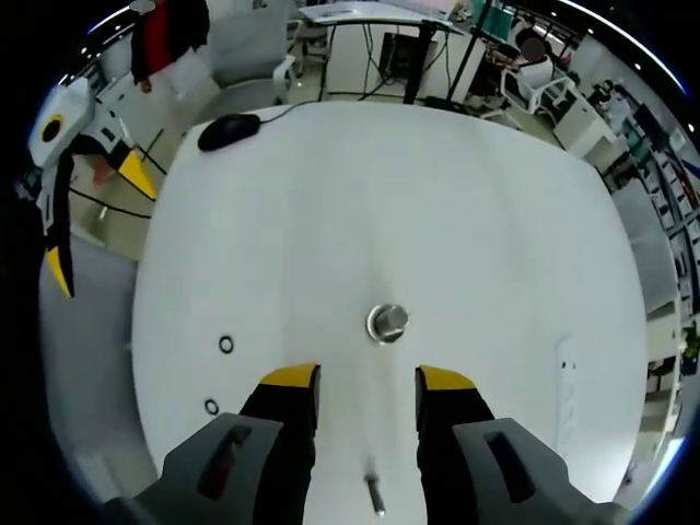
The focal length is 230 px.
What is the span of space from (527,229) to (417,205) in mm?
183

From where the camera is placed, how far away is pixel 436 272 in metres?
0.241

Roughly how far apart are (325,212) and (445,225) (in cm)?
14.2

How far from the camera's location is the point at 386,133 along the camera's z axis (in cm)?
31.0

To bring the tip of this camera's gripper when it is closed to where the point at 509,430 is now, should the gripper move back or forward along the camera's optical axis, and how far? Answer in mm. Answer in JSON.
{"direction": "back", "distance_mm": 78}

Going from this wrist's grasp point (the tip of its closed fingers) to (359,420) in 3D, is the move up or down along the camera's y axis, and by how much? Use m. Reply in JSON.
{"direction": "down", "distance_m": 0.082}

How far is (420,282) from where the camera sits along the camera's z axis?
0.236 meters

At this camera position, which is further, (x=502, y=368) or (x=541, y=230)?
(x=541, y=230)

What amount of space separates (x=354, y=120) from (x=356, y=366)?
345 mm

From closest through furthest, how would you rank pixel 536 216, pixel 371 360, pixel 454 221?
pixel 371 360 → pixel 454 221 → pixel 536 216

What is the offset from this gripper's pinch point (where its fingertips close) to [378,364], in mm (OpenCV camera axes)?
(15, 30, 80)

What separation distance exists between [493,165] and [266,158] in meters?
0.356

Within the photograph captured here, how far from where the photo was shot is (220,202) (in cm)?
25.0

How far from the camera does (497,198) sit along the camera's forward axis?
28.9cm

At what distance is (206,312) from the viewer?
8.10 inches

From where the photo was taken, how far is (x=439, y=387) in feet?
0.268

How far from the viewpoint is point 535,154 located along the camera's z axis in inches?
13.96

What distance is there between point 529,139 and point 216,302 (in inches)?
26.52

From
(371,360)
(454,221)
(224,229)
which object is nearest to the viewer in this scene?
(371,360)

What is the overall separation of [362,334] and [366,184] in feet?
0.576

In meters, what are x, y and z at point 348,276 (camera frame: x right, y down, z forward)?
(-0.010, 0.008, 0.232)

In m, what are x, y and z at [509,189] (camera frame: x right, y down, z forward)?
(0.239, -0.125, 0.299)

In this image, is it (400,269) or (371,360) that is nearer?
(371,360)

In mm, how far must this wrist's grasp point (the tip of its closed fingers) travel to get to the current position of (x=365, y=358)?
84

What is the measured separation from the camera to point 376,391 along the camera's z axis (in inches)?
7.74

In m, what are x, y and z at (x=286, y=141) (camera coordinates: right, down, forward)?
(-0.106, -0.184, 0.291)

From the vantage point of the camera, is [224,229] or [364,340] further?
[224,229]
